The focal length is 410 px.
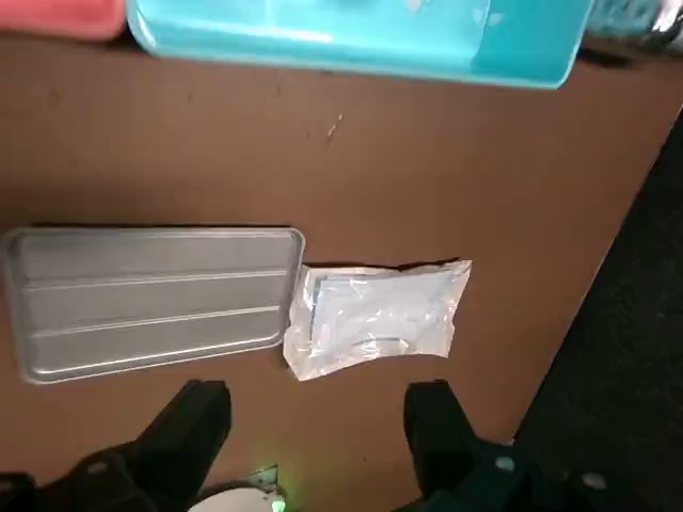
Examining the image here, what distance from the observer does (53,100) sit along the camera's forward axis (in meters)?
0.27

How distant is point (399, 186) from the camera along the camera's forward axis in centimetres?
44.0

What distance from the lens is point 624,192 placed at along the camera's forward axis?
65.3 cm

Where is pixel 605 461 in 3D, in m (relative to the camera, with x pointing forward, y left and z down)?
(0.778, -0.496, 0.383)

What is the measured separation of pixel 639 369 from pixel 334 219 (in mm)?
642

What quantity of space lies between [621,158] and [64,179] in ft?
2.27

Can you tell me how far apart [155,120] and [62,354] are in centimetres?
21.9

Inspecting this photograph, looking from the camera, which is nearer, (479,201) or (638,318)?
(479,201)

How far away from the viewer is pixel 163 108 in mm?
304

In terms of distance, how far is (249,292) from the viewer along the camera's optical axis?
415mm

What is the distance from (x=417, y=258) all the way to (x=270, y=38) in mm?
295

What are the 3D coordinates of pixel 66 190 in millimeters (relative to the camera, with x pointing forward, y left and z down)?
(299, 203, -51)

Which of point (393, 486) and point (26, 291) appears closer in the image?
point (26, 291)

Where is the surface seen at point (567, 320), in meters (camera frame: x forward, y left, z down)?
(0.781, -0.423, 0.115)

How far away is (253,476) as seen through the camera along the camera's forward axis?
568mm

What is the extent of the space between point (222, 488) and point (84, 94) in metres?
0.50

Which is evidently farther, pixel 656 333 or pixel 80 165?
pixel 656 333

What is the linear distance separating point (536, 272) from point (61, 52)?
0.64m

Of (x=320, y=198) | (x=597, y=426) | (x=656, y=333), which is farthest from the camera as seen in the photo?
(x=597, y=426)

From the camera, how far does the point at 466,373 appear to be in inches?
27.62

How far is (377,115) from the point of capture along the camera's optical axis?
1.271 ft

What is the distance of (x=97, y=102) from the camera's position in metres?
0.28

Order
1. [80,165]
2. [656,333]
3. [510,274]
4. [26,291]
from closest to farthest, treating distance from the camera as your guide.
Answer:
[80,165], [26,291], [510,274], [656,333]
